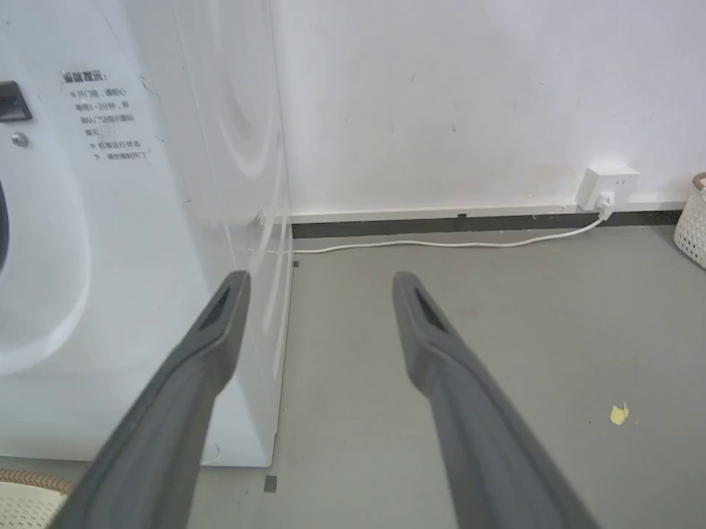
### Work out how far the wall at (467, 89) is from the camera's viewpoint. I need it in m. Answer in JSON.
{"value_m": 0.682}

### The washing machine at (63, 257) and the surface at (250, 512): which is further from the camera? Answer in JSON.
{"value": "surface at (250, 512)"}

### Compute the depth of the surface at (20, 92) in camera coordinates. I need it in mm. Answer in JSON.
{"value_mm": 175}

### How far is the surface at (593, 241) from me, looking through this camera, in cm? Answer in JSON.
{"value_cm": 85.2}

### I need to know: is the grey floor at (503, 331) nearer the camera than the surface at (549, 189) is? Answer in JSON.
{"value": true}

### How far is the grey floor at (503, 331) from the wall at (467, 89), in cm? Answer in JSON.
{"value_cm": 44.4}

